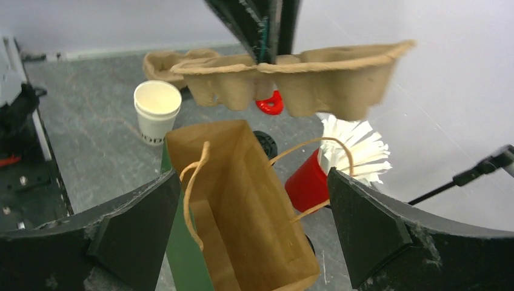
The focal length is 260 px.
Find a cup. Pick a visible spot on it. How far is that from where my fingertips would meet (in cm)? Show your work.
Where the fingertips would meet: at (252, 175), depth ~ 15.0 cm
Cup: at (157, 97), depth ~ 52.1 cm
Ahead = object depth - fingertip depth = 52.1 - 15.0 = 37.1 cm
Right of the fingertips ~ -19.4 cm
Down from the fingertips ~ -11.5 cm
Total distance = sqrt(ahead**2 + right**2 + down**2) = sqrt(37.1**2 + (-19.4)**2 + (-11.5)**2) = 43.4 cm
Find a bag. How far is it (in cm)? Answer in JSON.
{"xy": [246, 253], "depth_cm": 42.9}
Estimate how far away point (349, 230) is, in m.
0.117
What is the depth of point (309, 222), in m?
0.623
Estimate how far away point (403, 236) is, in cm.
7.4
